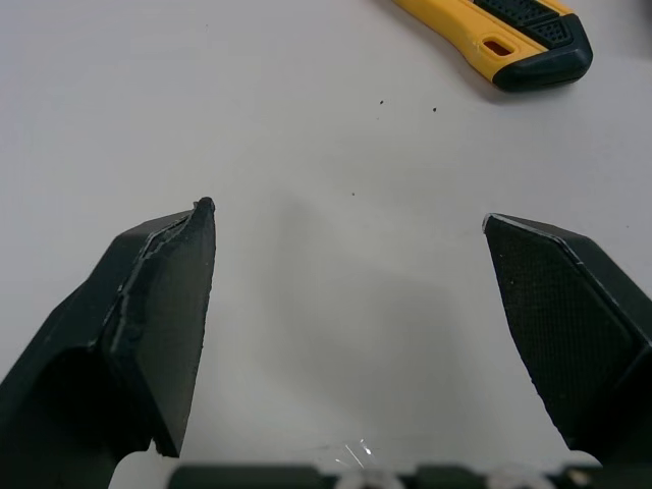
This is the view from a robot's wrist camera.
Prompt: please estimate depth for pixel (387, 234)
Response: I'd estimate 12.5 cm.

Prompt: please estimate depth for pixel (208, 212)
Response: I'd estimate 9.3 cm.

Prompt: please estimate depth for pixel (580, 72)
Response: I'd estimate 13.9 cm.

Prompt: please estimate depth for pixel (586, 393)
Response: I'd estimate 6.3 cm.

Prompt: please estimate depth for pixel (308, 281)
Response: I'd estimate 12.3 cm.

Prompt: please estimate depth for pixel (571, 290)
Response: I'd estimate 6.6 cm.

